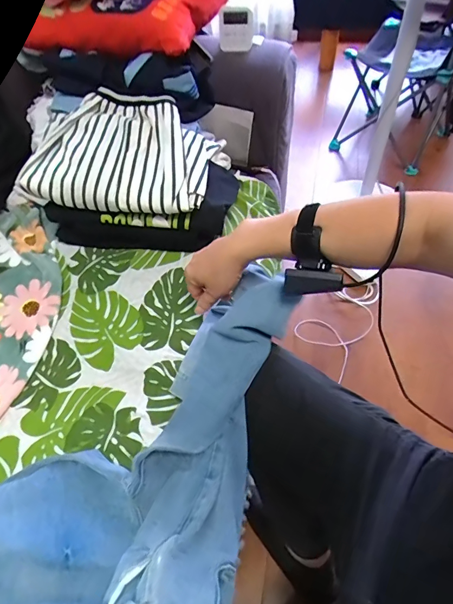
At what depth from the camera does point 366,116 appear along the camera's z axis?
70.68 inches

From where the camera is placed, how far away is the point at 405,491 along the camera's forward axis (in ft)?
1.563

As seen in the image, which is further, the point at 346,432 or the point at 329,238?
the point at 346,432

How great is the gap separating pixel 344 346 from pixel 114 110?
32.40 inches

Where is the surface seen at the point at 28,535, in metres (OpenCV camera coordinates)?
(-0.240, 0.283, 0.466)

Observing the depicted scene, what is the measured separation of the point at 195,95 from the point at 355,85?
1511mm

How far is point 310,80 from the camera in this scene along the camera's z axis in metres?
2.164

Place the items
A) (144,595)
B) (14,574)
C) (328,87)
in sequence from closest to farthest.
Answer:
(144,595) → (14,574) → (328,87)

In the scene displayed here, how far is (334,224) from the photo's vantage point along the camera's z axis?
0.426m

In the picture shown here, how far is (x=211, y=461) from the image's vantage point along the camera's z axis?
0.512 m

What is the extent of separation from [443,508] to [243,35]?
0.927 m

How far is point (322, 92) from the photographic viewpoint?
2.151 metres

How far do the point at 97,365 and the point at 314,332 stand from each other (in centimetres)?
74.1

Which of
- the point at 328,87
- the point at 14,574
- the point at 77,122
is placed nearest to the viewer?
the point at 14,574

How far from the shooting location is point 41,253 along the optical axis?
73.7 centimetres

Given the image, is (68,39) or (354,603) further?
(68,39)

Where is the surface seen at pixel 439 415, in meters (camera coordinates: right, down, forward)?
(0.577, 0.308, 1.042)

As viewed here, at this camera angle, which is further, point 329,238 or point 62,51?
point 62,51

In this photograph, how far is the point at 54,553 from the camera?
45.8 centimetres

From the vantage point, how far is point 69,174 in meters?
0.624

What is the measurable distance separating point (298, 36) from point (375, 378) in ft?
6.588

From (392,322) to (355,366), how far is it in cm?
19.1

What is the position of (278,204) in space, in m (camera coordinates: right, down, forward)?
(0.119, -0.222, 0.878)
